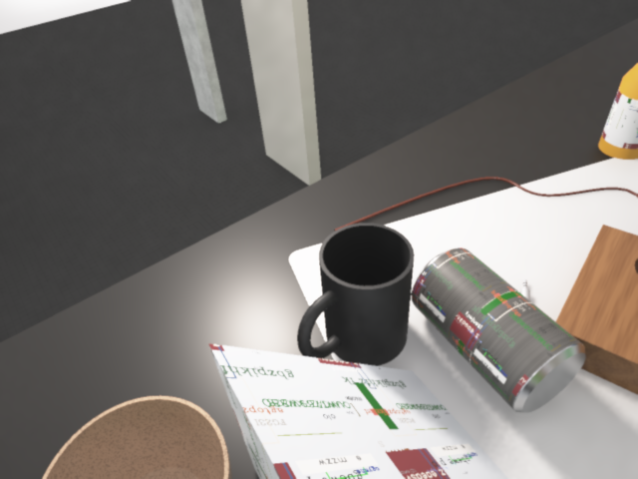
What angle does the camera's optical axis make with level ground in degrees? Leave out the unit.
42
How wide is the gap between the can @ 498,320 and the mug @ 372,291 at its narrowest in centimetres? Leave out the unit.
0.5
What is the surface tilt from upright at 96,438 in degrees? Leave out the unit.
9
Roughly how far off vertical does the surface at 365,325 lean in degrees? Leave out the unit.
0
